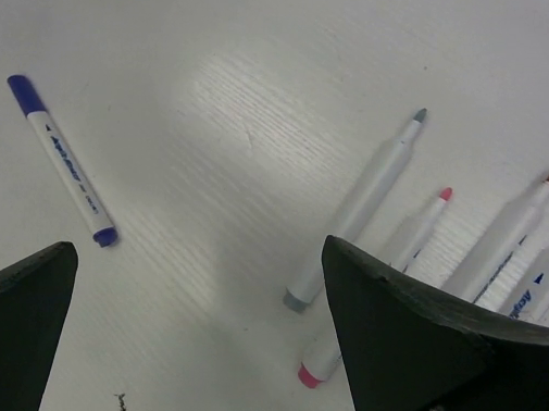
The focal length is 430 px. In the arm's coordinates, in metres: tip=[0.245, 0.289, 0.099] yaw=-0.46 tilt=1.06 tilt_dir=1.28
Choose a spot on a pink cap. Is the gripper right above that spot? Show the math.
Pink cap: at (306, 377)
Where the gripper would land: (244, 253)
Gap right in the picture ≈ 0.028 m
Gap up in the picture ≈ -0.059 m
Picture right, in the arm's axes = (cos(yaw), sin(yaw)) = (cos(-0.46), sin(-0.46)) = (0.896, -0.444)
Picture up, in the arm's axes = (-sin(yaw), cos(yaw)) = (0.444, 0.896)
Move = gap right * picture right + gap up * picture up = 0.028 * (0.896, -0.444) + (-0.059) * (0.444, 0.896) = (-0.001, -0.065) m
Goal = tip + move = (0.245, 0.289) + (-0.001, -0.065) = (0.244, 0.224) m
Length of the move = sqrt((-0.001)^2 + (-0.065)^2) = 0.065 m
Lined up (within 0.02 m)? 0.065 >= 0.02, so no
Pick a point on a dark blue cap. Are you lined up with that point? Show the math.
Dark blue cap: at (21, 86)
Where the gripper would land: (244, 253)
Gap right in the picture ≈ -0.131 m
Gap up in the picture ≈ 0.102 m
Picture right, in the arm's axes = (cos(yaw), sin(yaw)) = (cos(-0.46), sin(-0.46)) = (0.896, -0.444)
Picture up, in the arm's axes = (-sin(yaw), cos(yaw)) = (0.444, 0.896)
Move = gap right * picture right + gap up * picture up = -0.131 * (0.896, -0.444) + 0.102 * (0.444, 0.896) = (-0.072, 0.150) m
Goal = tip + move = (0.245, 0.289) + (-0.072, 0.150) = (0.173, 0.439) m
Length of the move = sqrt((-0.072)^2 + 0.150^2) = 0.166 m
Lined up (within 0.02 m)? 0.166 >= 0.02, so no
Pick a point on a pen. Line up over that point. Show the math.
Pen: at (105, 236)
Where the gripper would land: (244, 253)
Gap right in the picture ≈ -0.074 m
Gap up in the picture ≈ 0.010 m
Picture right, in the arm's axes = (cos(yaw), sin(yaw)) = (cos(-0.46), sin(-0.46)) = (0.896, -0.444)
Picture up, in the arm's axes = (-sin(yaw), cos(yaw)) = (0.444, 0.896)
Move = gap right * picture right + gap up * picture up = -0.074 * (0.896, -0.444) + 0.010 * (0.444, 0.896) = (-0.062, 0.042) m
Goal = tip + move = (0.245, 0.289) + (-0.062, 0.042) = (0.183, 0.331) m
Length of the move = sqrt((-0.062)^2 + 0.042^2) = 0.075 m
Lined up to begin with (within 0.02 m)? 0.075 >= 0.02, so no
